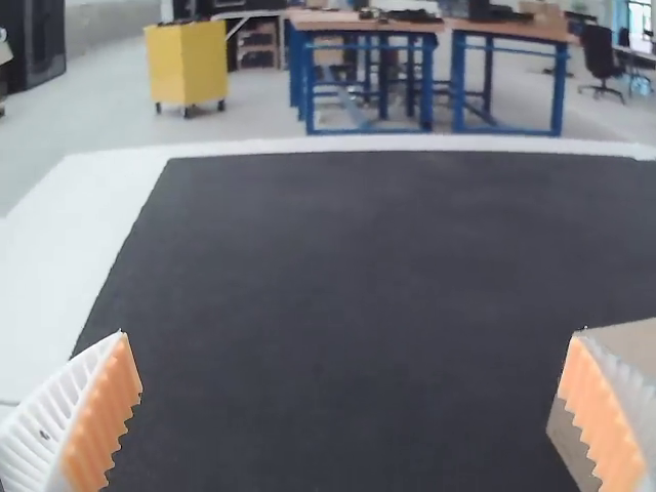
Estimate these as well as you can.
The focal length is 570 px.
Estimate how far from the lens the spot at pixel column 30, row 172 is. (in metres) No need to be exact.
3.33 m.
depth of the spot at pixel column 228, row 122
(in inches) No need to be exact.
171 in.
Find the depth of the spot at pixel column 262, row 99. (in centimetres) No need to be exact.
514 cm.
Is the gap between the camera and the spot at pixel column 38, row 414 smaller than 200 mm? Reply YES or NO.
YES.
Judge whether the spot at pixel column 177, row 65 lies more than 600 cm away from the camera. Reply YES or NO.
NO.
